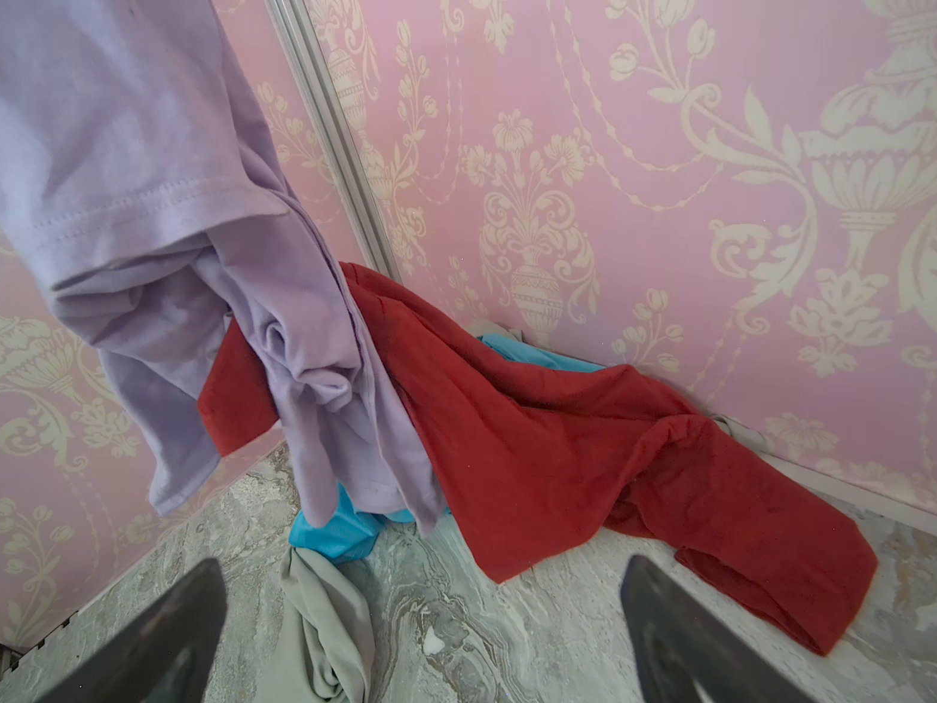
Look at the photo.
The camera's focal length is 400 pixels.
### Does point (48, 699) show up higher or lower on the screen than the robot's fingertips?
Lower.

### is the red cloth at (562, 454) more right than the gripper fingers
Yep.

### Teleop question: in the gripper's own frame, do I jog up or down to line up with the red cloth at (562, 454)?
Down.

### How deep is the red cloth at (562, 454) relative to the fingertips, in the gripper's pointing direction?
Around 23.3 cm.

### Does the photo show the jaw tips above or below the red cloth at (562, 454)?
Below.

